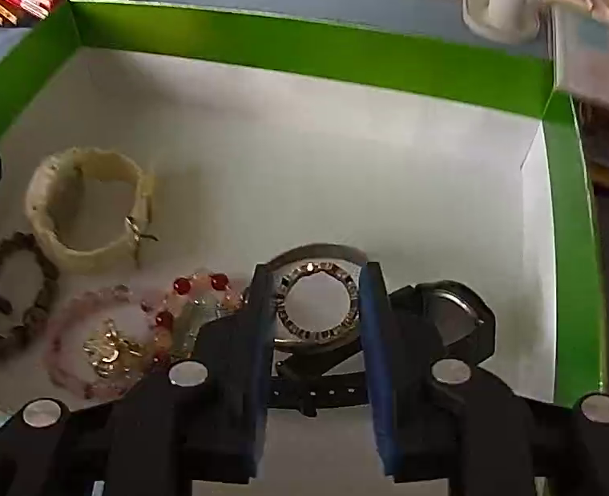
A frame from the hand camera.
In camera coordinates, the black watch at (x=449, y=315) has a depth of 7 in.
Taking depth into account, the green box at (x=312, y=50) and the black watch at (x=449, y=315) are 5 in apart.
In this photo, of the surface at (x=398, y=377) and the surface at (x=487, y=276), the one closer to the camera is the surface at (x=398, y=377).
